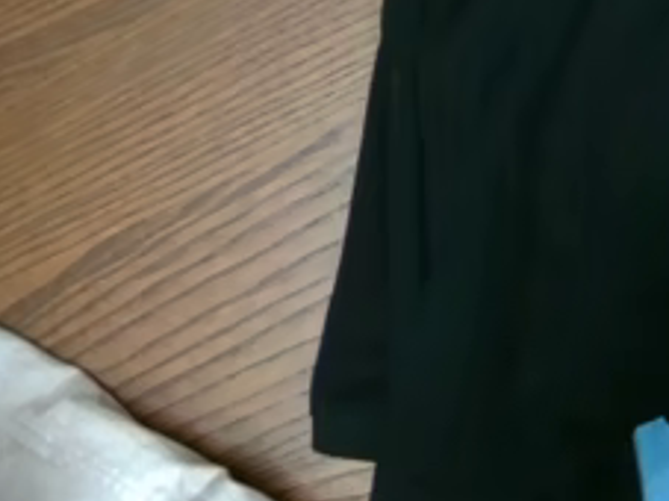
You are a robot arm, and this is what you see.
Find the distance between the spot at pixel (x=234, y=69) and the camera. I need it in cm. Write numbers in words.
Thirty-nine centimetres.
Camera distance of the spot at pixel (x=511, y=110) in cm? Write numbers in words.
Thirty-five centimetres.
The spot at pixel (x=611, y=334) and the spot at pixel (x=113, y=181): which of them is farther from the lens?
The spot at pixel (x=113, y=181).
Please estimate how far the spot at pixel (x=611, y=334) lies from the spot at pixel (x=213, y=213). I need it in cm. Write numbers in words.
Sixteen centimetres.
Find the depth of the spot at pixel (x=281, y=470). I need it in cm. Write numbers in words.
Forty centimetres.
